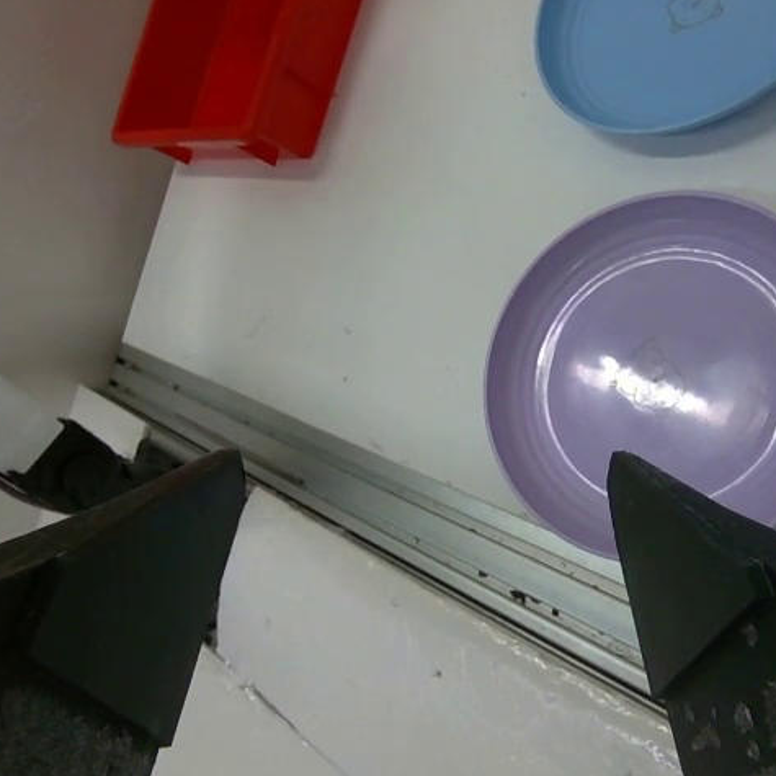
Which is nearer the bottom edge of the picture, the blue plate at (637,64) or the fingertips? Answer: The fingertips.
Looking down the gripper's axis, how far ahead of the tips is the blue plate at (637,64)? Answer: 32.4 centimeters.
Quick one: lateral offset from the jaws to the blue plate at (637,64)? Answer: 12.1 centimeters to the right.
